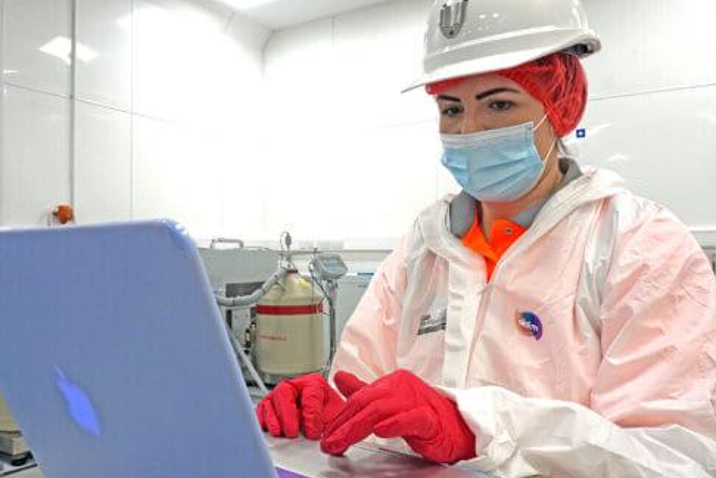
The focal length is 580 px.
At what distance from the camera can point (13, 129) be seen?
354 cm

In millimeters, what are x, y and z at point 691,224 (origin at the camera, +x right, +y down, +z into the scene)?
(2013, -82, 3585)

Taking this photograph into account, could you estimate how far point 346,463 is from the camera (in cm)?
64

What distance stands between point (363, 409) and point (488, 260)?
54 cm

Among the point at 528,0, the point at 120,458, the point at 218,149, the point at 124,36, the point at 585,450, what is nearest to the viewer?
the point at 120,458

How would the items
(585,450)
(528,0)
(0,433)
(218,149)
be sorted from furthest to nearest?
(218,149) > (0,433) > (528,0) > (585,450)

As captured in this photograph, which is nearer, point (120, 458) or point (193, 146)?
point (120, 458)

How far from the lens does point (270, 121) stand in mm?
5363

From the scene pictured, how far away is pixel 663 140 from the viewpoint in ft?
12.0

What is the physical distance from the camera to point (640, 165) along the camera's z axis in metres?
3.72

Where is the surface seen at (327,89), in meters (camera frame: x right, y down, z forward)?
(-0.26, -1.29, 5.04)

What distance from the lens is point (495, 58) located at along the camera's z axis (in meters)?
1.06

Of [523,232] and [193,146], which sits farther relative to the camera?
[193,146]

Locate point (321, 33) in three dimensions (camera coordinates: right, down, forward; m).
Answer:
(-0.32, -1.80, 5.12)

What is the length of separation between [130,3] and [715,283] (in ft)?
14.4

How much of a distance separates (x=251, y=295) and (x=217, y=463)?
2.27 metres

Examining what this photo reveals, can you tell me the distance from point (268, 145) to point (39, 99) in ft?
6.80

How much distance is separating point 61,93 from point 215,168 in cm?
140

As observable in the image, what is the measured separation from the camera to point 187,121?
15.3ft

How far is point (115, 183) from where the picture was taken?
4.12 meters

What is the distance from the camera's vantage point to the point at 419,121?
14.9 feet

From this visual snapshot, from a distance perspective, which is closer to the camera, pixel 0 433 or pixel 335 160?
pixel 0 433

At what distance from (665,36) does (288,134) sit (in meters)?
2.97
